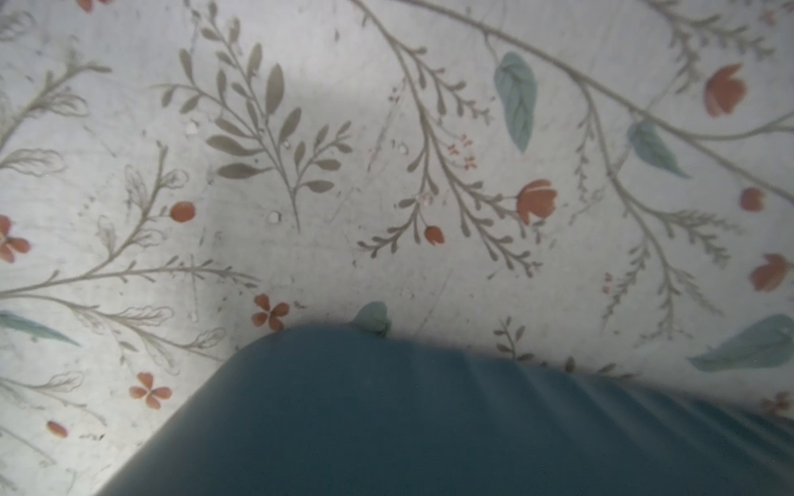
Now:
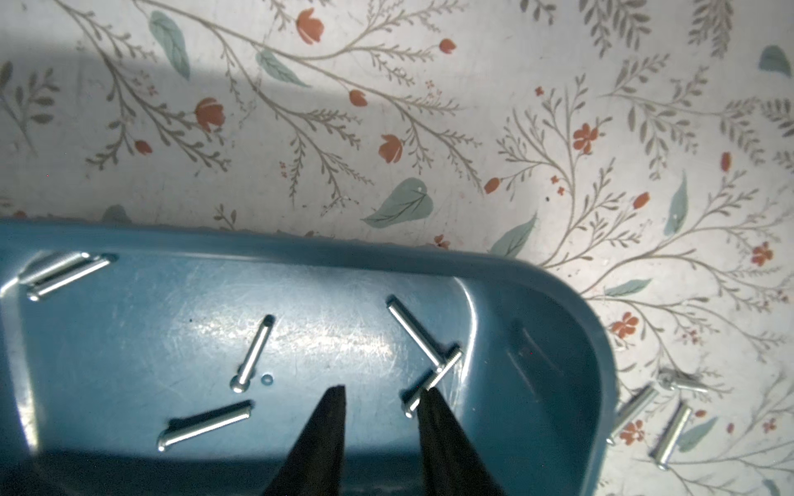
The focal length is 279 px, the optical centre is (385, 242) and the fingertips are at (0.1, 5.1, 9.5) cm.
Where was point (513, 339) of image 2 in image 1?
out of view
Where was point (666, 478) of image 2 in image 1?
out of view
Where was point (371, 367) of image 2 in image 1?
out of view
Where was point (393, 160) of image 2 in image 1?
[764, 289]
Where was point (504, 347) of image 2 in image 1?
out of view
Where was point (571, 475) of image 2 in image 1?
out of view
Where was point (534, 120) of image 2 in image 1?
out of view
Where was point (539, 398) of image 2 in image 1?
out of view
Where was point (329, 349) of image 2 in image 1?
out of view
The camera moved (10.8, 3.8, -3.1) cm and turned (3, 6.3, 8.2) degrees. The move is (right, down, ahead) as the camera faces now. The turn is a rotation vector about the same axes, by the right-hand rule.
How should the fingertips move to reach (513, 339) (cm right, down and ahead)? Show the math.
In image 1: out of view, so can't triangulate
Depth ≈ 13.1 cm
Right of the camera ≈ 6.1 cm
Down from the camera ≈ 4.2 cm
Offset = (right, down, depth) − fingertips = (6.1, 4.2, 13.1) − (0.1, 5.1, 9.5) = (6.0, -0.9, 3.6) cm
Between the fingers? no
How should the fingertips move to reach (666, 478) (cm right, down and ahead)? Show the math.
In image 1: out of view, so can't triangulate
Depth ≈ 19.6 cm
Right of the camera ≈ 19.9 cm
Down from the camera ≈ 15.5 cm
Offset = (right, down, depth) − fingertips = (19.9, 15.5, 19.6) − (0.1, 5.1, 9.5) = (19.8, 10.4, 10.1) cm
Between the fingers? no
